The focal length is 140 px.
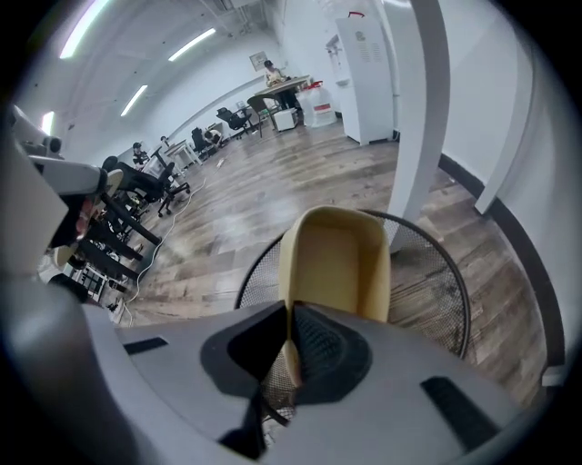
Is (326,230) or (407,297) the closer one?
(326,230)

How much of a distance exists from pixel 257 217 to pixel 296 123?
1.984m

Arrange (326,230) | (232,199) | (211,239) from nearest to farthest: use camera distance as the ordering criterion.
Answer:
(326,230), (211,239), (232,199)

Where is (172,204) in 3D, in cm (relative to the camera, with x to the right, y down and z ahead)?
(-189.8, -46.1, 165.7)

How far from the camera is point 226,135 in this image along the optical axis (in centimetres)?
375.6

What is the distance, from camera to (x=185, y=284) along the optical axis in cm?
57.4

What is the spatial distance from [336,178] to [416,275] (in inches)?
21.94

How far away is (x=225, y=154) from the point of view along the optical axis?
221.5 cm

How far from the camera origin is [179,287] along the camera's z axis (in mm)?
580

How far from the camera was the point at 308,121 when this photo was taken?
1.521 m

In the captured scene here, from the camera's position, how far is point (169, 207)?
1623 millimetres

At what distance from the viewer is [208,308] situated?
454 millimetres

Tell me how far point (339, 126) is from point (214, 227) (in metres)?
1.550

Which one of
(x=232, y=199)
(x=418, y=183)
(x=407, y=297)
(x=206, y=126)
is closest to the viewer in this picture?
(x=418, y=183)

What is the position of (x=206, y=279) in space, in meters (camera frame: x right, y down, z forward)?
(-0.408, 0.204, 0.546)

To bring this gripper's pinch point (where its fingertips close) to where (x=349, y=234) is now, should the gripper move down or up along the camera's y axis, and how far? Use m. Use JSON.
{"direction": "up", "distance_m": 0.053}

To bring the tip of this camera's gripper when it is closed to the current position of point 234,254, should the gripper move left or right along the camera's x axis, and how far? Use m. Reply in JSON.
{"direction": "left", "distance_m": 0.269}

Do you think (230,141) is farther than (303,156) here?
Yes

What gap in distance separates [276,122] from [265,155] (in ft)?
3.081

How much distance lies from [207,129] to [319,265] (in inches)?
215.82

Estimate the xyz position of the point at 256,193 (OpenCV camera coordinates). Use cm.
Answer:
(-24.8, -25.8, 82.6)

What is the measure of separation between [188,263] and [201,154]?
16.627ft

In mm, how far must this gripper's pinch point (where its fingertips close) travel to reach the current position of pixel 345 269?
72

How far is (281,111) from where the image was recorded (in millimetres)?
1703

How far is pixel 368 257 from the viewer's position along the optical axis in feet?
0.470

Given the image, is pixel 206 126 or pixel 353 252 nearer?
pixel 353 252

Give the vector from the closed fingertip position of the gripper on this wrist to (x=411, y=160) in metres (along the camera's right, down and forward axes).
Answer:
(0.176, -0.163, 0.045)
